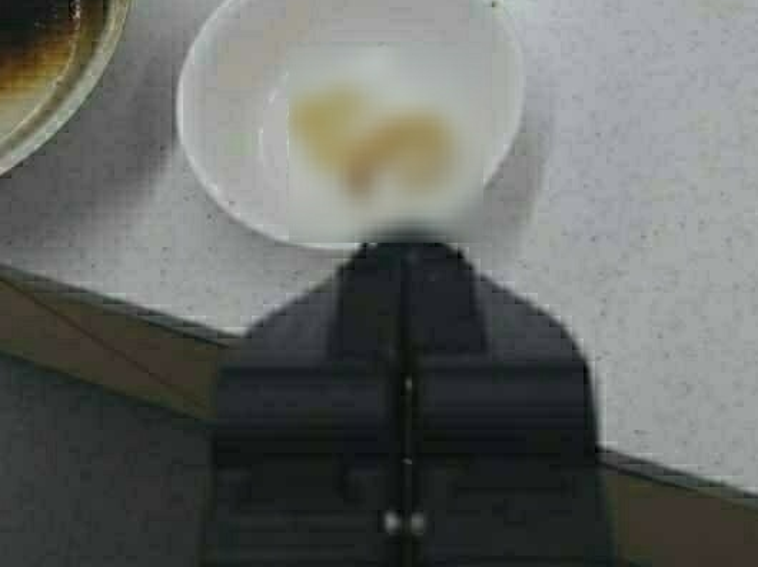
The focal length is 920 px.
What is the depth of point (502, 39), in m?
0.38
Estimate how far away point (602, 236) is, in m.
0.38
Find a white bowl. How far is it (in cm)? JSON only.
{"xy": [382, 17], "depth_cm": 40.7}
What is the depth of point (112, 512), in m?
1.21
